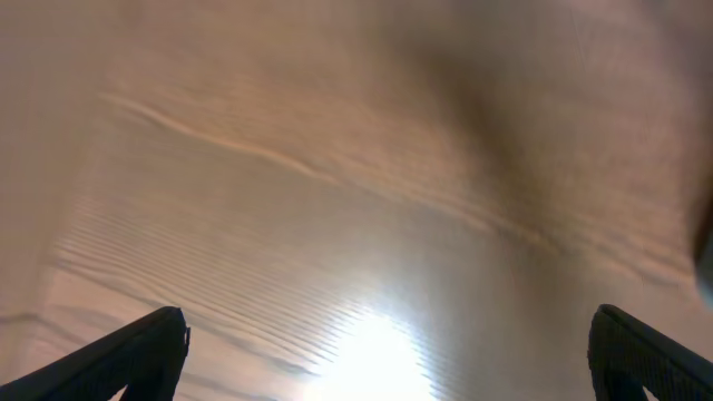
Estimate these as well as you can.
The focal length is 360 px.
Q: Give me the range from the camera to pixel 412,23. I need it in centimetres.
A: Roughly 36.7 centimetres.
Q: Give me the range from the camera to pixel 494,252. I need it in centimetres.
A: Roughly 34.6 centimetres.
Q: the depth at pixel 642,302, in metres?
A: Roughly 0.327 metres.
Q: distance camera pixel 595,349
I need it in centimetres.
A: Roughly 8.8 centimetres.
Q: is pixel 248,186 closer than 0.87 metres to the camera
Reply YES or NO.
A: YES.
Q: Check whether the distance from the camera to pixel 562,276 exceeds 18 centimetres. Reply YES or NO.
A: YES.
